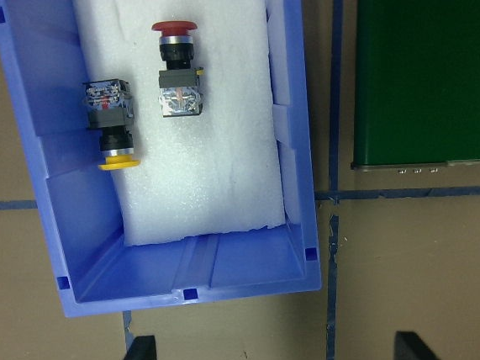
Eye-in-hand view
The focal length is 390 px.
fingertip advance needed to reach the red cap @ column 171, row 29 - 7 inches
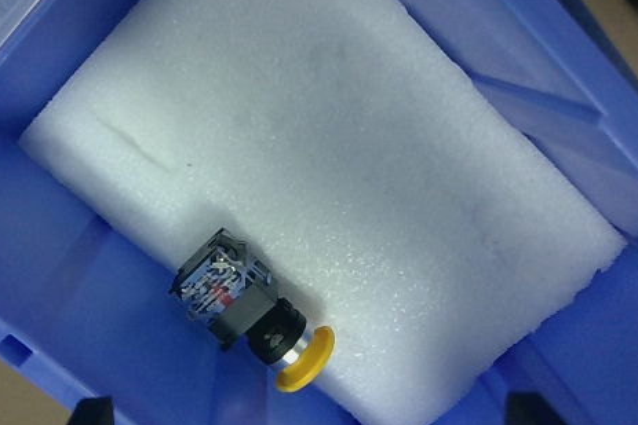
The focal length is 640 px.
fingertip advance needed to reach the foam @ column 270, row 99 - 6 inches
